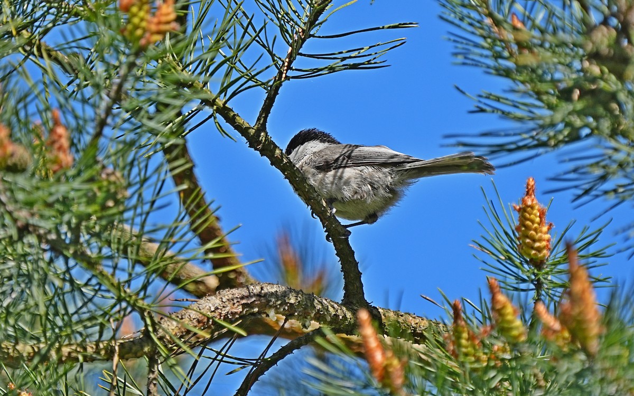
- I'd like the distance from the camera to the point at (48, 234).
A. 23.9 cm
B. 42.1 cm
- A
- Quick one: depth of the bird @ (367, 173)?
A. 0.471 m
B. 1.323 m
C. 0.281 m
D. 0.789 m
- A
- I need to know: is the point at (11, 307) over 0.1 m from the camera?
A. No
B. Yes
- B
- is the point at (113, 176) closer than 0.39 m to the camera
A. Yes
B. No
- A
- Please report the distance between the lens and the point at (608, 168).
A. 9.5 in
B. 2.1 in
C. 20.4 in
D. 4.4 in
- A
